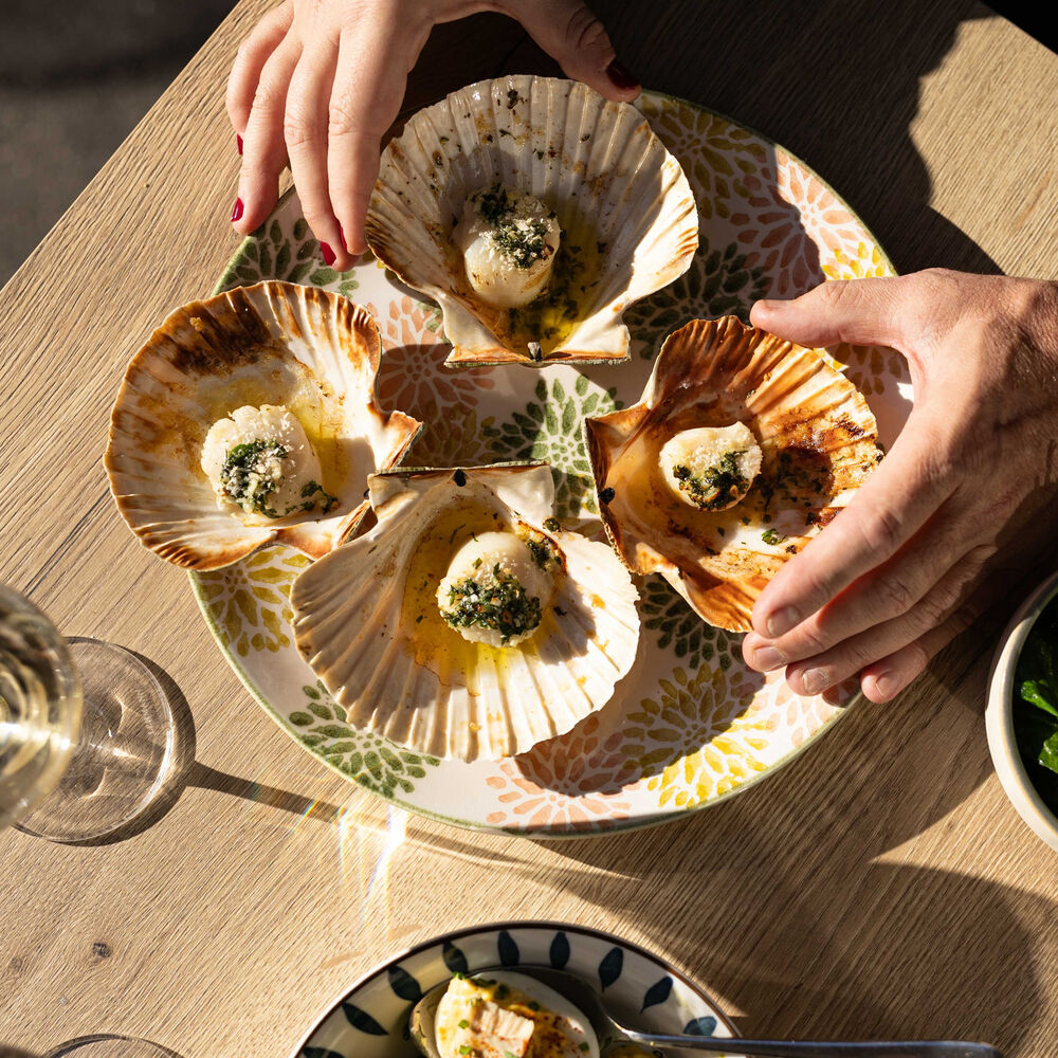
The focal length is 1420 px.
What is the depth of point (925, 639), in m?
0.504
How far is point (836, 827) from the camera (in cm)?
50.8
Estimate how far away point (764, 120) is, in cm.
52.8
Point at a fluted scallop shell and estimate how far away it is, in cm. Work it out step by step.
Position in the image: (431, 658)
Edges: (291, 591), (634, 652)
Size in the image = sqrt((634 - 291)**2 + (652 - 591)**2) = 348 px
Actual size ~ 12.5 cm
Depth = focal length * actual size / size in the image = 1420 * 12.5 / 348 = 51.0 cm
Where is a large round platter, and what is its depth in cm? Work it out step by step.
Position in the image: (542, 416)
Edges: (447, 818), (737, 125)
Size in the image = sqrt((737 - 447)**2 + (818 - 125)**2) = 751 px
Actual size ~ 27.1 cm
Depth = focal length * actual size / size in the image = 1420 * 27.1 / 751 = 51.2 cm
